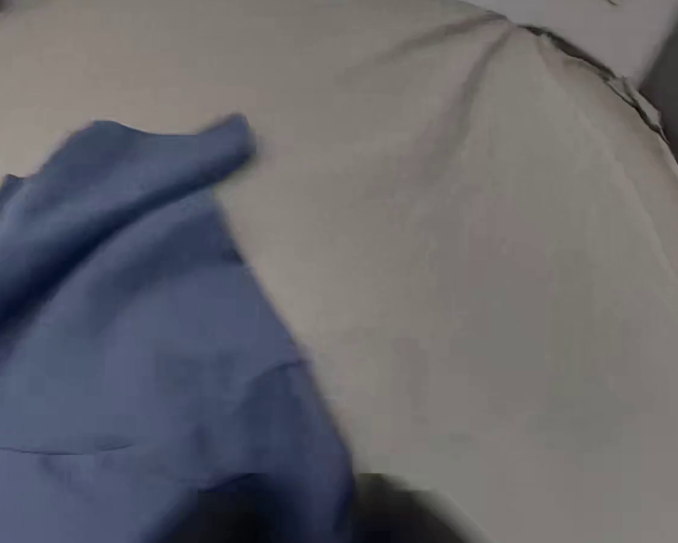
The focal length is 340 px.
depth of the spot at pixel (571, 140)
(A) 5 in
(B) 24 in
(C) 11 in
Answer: (C)
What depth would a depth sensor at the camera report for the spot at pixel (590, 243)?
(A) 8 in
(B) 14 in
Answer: (A)
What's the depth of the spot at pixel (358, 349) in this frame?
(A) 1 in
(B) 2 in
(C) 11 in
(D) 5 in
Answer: (D)
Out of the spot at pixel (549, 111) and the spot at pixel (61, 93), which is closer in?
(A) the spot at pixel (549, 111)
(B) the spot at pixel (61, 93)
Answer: (B)
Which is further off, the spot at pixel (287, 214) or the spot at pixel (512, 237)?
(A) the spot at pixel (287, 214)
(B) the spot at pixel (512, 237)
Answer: (B)
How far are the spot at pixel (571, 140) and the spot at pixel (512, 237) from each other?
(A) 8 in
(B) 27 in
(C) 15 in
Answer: (A)
